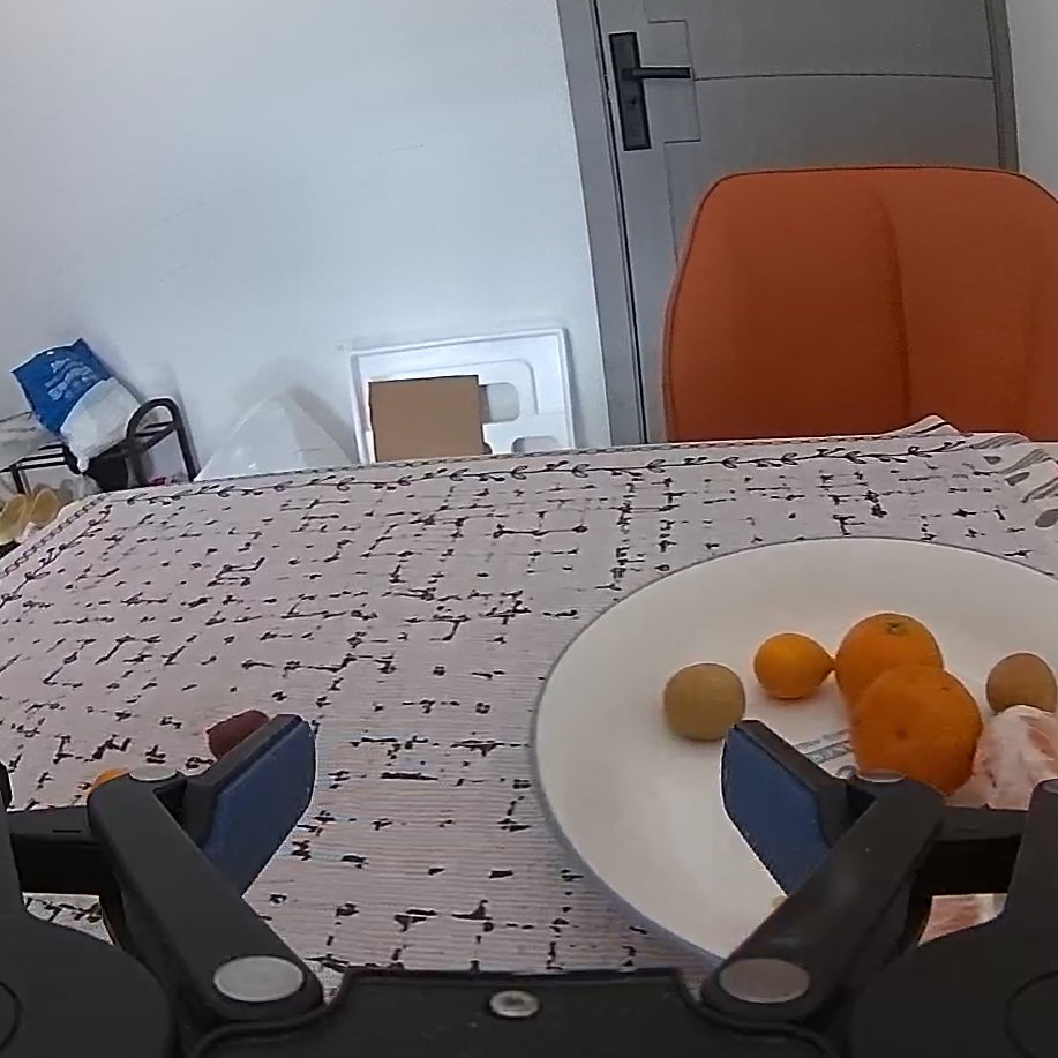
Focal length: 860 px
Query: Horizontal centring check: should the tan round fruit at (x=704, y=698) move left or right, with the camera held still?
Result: left
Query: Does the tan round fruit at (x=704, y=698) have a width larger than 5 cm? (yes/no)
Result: no
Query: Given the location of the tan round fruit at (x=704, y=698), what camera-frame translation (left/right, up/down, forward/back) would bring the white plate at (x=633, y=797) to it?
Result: 2.6 cm to the right / 2.6 cm up / 2.2 cm forward
